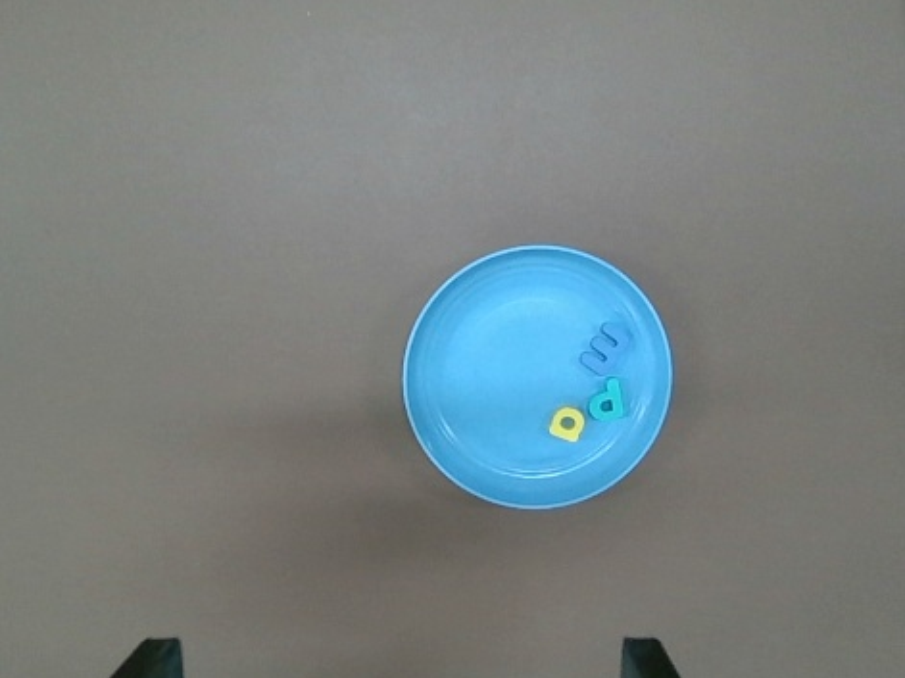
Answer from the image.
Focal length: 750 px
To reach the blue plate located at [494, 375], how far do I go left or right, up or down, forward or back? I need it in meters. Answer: Measured from the fingertips in the gripper frame, the blue plate located at [494, 375] lies 0.042 m right, 0.026 m up and 0.403 m forward.
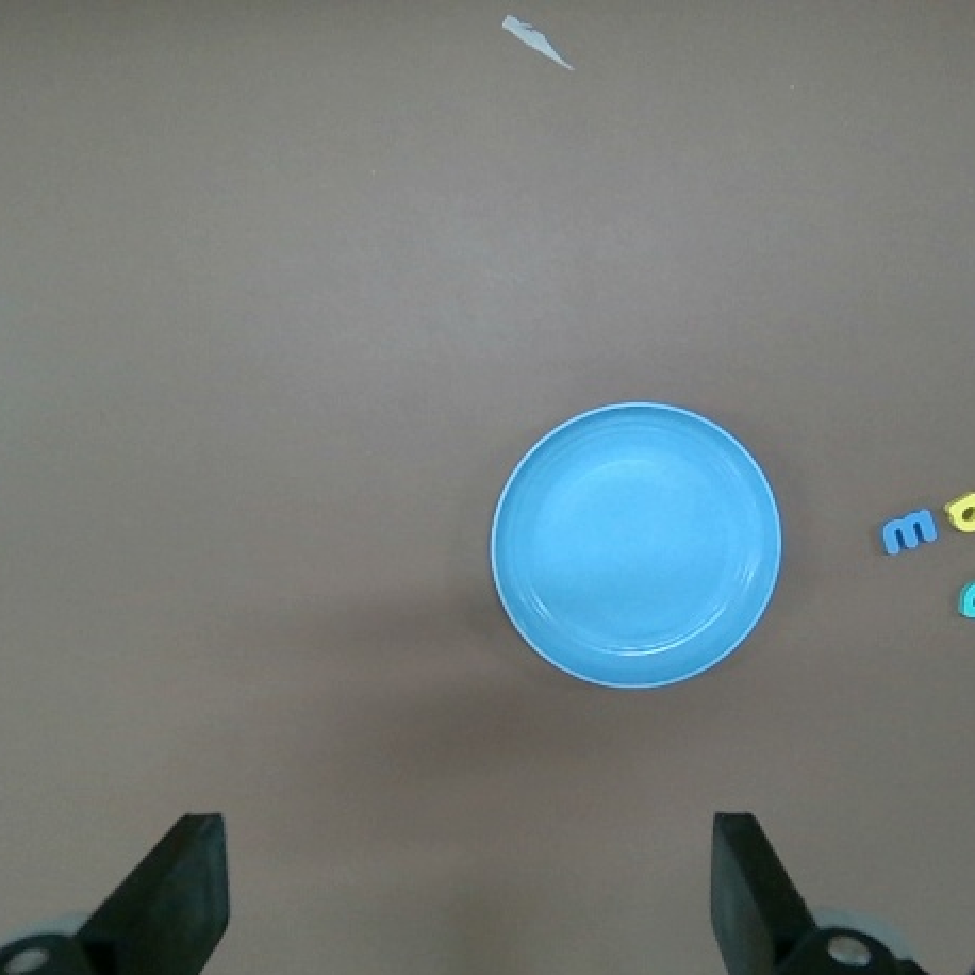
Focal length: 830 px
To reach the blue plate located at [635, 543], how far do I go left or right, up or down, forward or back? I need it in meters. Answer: Measured from the fingertips in the gripper frame, the blue plate located at [635, 543] lies 0.088 m right, 0.009 m up and 0.417 m forward.
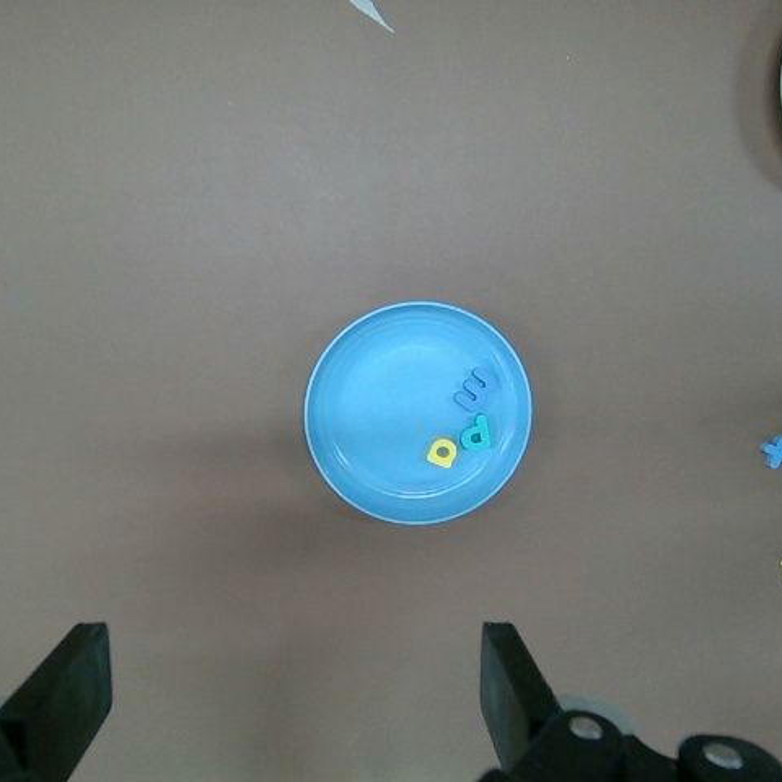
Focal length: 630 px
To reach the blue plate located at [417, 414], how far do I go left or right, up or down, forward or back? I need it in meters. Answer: Measured from the fingertips in the gripper frame, the blue plate located at [417, 414] lies 0.081 m right, 0.012 m up and 0.404 m forward.
